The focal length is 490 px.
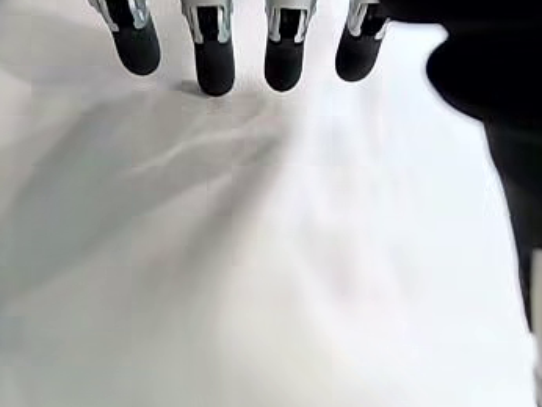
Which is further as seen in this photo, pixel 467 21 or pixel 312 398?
pixel 312 398

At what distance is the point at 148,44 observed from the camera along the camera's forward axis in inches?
5.26

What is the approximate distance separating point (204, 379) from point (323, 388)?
1.41 inches

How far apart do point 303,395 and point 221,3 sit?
114 millimetres

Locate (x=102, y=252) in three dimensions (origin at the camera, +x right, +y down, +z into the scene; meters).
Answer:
(-0.052, 0.015, 0.149)

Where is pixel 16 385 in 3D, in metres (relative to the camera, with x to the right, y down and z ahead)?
(-0.068, 0.049, 0.132)

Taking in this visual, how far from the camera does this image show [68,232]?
148mm

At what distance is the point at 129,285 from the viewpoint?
14.9 centimetres

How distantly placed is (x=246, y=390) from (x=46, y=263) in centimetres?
6.9

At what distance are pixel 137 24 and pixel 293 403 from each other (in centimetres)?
11.6

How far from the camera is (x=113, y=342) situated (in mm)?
141

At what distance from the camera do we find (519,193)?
0.070 m

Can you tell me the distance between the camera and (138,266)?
0.498ft

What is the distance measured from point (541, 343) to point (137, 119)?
0.136 metres

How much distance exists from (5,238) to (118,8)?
0.074 m

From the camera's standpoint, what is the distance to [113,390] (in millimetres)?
138

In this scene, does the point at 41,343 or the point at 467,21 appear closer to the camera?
the point at 467,21

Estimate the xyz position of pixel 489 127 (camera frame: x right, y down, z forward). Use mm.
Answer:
(29, -10, 68)

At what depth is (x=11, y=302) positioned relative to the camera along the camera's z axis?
0.137 m

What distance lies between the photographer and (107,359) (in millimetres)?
140
